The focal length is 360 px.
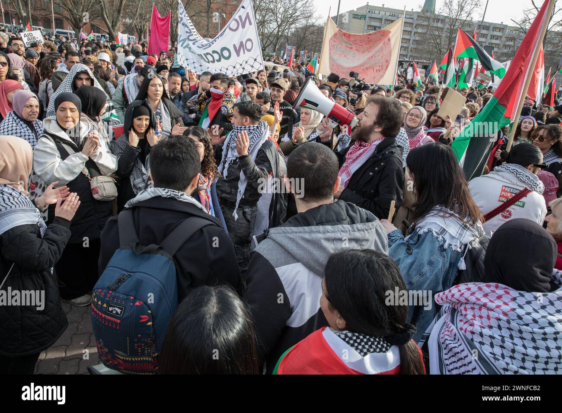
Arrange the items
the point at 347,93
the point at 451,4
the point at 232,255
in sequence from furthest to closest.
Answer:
1. the point at 451,4
2. the point at 347,93
3. the point at 232,255

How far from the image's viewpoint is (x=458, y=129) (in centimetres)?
448

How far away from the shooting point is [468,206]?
204cm

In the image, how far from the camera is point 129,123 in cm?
333

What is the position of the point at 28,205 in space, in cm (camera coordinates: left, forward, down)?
(141, 199, -1)

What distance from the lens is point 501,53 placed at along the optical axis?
6425cm

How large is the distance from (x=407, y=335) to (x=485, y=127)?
308cm

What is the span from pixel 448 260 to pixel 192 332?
1485 millimetres

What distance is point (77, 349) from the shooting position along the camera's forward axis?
116 inches

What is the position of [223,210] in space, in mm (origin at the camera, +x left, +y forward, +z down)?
(573, 3586, 37)

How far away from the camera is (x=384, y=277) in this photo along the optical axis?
4.12ft

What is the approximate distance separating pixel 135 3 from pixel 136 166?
43.2 m

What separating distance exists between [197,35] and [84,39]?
24242mm

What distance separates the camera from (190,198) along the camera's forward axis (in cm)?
183

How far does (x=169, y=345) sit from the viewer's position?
1073 mm

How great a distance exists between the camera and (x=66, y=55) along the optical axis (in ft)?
23.7

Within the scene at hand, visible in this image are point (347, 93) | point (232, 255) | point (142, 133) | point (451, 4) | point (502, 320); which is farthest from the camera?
point (451, 4)

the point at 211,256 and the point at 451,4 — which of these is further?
the point at 451,4

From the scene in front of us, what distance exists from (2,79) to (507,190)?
7.01 metres

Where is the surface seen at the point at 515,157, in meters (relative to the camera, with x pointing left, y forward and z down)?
(-1.95, 2.97, -0.41)

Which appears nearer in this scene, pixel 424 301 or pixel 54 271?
pixel 424 301

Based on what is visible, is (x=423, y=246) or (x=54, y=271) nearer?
(x=423, y=246)

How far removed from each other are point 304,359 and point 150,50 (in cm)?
1050
